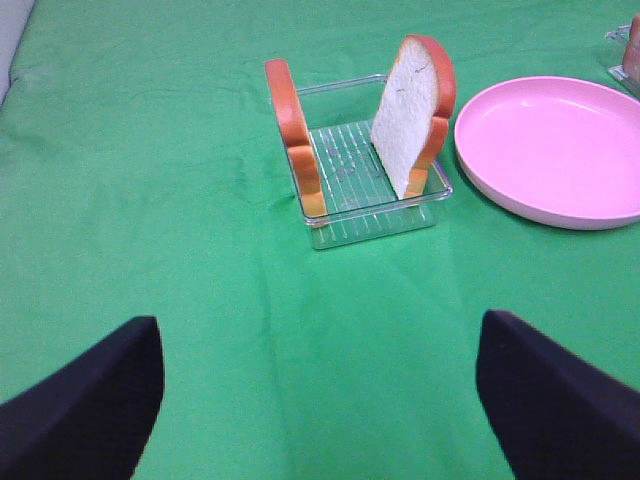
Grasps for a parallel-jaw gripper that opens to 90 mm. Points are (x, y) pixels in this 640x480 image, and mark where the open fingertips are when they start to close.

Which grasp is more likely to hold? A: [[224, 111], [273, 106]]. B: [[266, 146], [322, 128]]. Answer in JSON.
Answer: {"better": "B", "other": "finger_hits_object"}

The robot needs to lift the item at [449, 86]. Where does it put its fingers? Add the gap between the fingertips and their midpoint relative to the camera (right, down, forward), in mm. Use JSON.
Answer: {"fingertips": [[262, 116], [311, 115]], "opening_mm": 41, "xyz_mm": [-26, -85, 410]}

